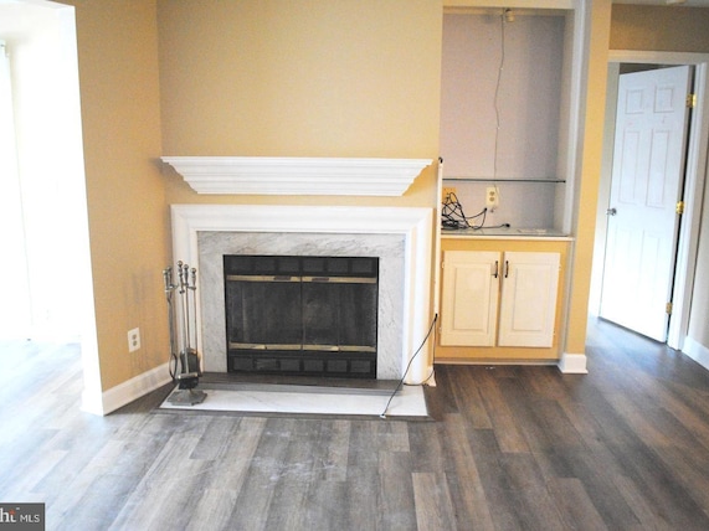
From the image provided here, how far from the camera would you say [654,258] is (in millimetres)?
4388

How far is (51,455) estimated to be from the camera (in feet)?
8.96

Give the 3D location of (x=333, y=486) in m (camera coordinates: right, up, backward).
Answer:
(-0.09, -0.94, -2.53)

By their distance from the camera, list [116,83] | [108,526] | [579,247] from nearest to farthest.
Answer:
1. [108,526]
2. [116,83]
3. [579,247]

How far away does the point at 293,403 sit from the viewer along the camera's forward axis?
10.8 feet

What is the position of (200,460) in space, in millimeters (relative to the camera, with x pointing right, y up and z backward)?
(-705, -896, -2717)

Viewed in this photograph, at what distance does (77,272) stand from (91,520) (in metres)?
1.30

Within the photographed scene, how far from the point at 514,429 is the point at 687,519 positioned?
89 cm

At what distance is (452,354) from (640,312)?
1.69 m

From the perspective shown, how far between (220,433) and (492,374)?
1790 millimetres

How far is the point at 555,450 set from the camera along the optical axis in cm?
284

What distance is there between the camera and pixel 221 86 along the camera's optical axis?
11.0 feet

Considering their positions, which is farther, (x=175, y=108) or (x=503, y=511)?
(x=175, y=108)

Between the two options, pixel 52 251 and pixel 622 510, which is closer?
pixel 622 510

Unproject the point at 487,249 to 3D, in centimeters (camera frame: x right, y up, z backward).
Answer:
(85, 10, -379)

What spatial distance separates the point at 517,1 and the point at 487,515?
2929 mm

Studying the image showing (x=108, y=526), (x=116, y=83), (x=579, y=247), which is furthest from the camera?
(x=579, y=247)

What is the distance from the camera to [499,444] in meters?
2.90

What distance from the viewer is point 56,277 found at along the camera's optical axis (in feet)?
13.6

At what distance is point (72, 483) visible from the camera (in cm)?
252

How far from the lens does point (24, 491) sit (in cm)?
245

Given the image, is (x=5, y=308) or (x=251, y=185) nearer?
(x=251, y=185)

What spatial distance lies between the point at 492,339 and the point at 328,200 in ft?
4.72
